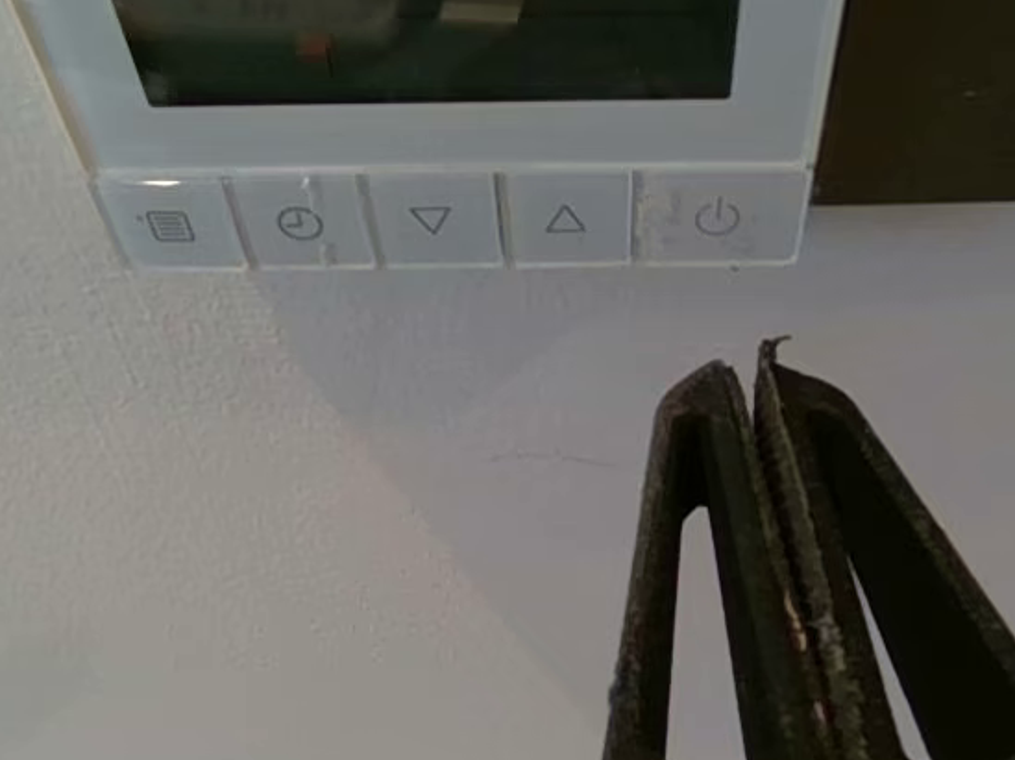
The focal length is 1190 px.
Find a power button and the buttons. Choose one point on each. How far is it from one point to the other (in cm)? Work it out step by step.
Power button: at (716, 220), depth ≈ 14.6 cm
Buttons: at (437, 220), depth ≈ 14.8 cm
Gap across the image ≈ 3.5 cm
Depth gap = 14.8 - 14.6 = 0.2 cm
Straight-line distance = sqrt(gap across the image^2 + depth gap^2) = sqrt(3.5^2 + 0.2^2) = 3.5 cm
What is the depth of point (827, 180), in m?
0.15
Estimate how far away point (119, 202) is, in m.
0.14
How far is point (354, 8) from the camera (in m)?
0.12
